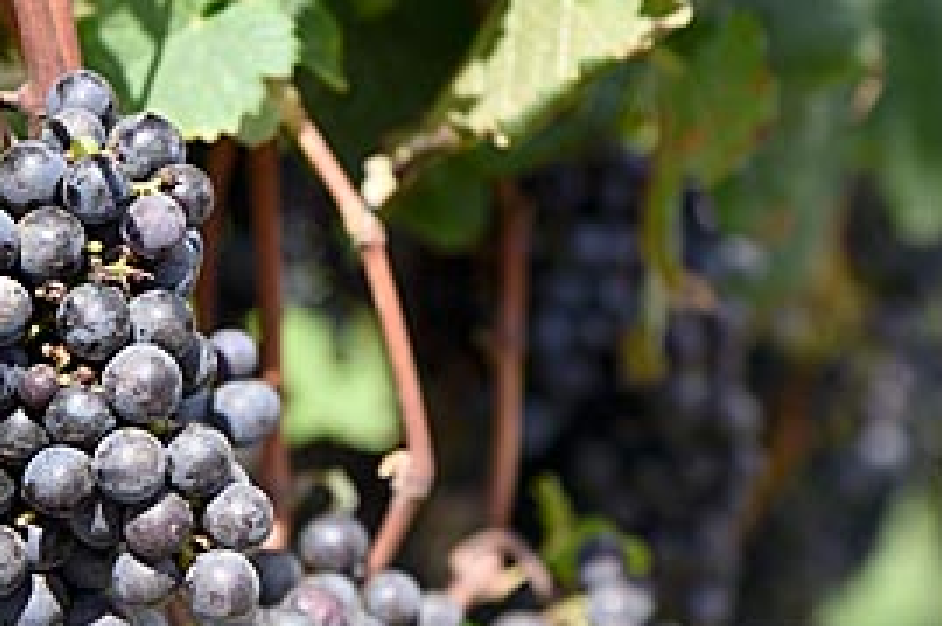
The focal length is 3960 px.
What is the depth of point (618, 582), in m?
0.975
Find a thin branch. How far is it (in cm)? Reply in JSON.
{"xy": [393, 333], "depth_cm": 85.7}
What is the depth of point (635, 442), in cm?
112.4
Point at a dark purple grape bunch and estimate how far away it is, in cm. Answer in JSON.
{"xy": [68, 421], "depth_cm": 70.5}
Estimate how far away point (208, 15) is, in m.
0.836
